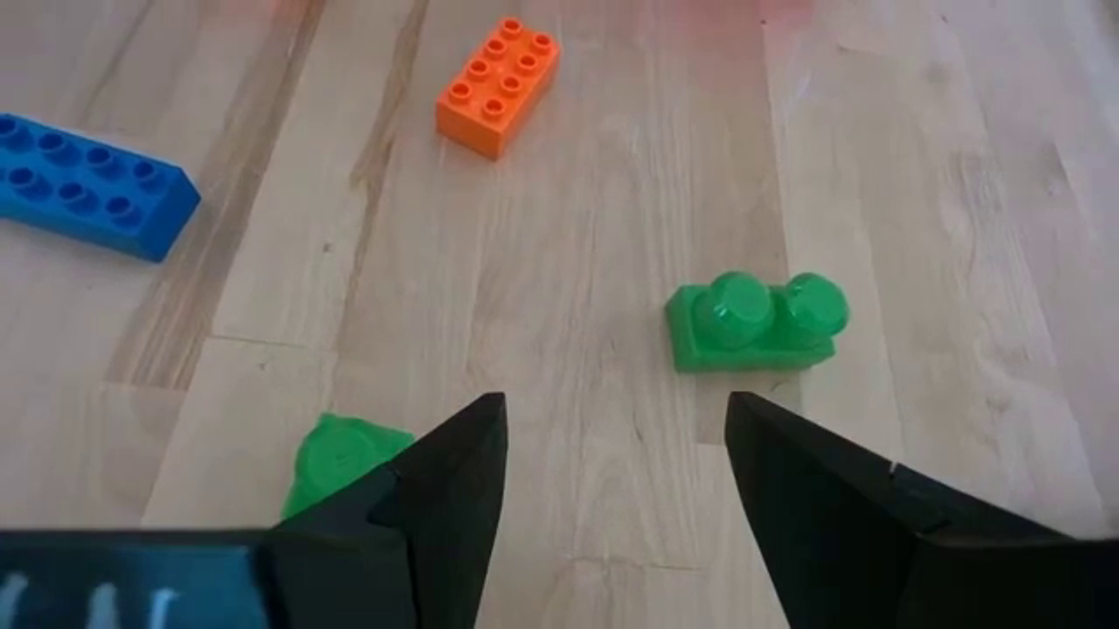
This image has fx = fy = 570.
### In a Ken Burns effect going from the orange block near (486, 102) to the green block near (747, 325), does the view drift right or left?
Right.

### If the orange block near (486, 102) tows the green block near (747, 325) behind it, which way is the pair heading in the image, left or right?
Left.

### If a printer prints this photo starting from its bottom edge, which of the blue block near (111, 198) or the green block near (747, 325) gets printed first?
The green block.

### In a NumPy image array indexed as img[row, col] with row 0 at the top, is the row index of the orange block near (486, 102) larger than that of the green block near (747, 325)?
No.

